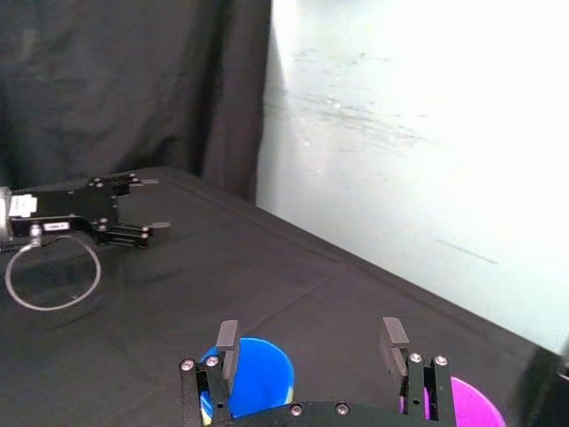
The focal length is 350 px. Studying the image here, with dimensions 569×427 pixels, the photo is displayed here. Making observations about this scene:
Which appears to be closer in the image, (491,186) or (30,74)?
(491,186)

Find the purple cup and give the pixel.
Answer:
(467,405)

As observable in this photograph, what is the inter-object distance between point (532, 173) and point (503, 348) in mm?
331

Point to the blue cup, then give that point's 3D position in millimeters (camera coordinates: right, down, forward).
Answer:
(259,374), at (-21, 116, 260)

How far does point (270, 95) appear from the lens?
3.193 feet

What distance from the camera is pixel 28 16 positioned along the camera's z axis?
0.64 metres

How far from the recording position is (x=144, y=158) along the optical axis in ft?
2.75

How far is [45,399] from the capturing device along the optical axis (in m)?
0.30

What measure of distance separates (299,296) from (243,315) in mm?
80

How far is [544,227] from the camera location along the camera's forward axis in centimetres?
58.5

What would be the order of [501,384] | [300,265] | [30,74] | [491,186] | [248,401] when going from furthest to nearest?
[30,74] → [491,186] → [300,265] → [501,384] → [248,401]

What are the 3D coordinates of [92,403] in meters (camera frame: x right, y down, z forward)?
(-0.171, 0.161, 0.303)

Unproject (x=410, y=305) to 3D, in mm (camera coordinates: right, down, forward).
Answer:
(159, 113, 454)

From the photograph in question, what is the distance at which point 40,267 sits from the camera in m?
0.47

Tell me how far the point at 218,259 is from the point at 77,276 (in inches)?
7.31

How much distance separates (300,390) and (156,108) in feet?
2.28

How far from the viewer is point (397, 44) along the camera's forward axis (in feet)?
2.25

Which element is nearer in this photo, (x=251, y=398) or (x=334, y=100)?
(x=251, y=398)

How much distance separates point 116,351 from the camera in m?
0.35
